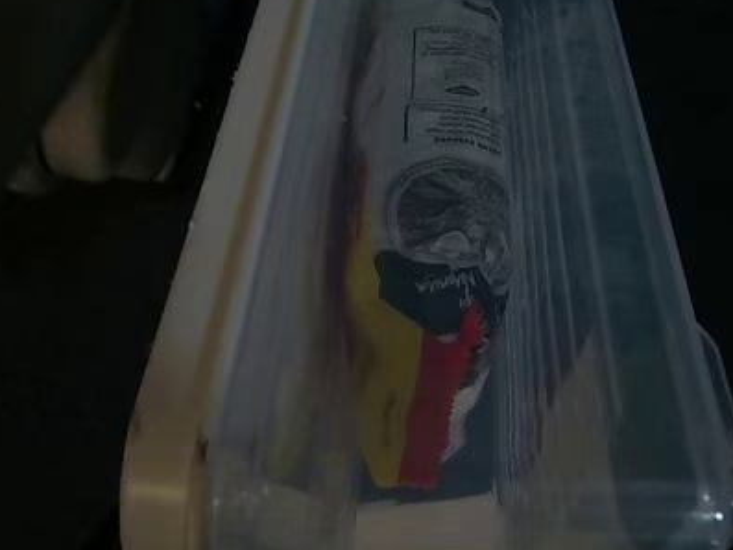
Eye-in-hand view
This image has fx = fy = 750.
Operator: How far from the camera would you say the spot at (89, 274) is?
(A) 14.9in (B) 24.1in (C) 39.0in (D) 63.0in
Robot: (B) 24.1in
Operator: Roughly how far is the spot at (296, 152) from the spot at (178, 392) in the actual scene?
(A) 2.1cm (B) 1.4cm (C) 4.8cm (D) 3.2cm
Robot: (C) 4.8cm
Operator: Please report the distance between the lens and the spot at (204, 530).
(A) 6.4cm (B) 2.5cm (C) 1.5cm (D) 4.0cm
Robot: (A) 6.4cm
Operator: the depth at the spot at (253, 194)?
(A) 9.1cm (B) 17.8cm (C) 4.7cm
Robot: (A) 9.1cm
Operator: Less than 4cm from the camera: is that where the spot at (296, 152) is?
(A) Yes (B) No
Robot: (B) No
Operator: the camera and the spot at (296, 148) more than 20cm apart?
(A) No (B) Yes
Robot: (A) No
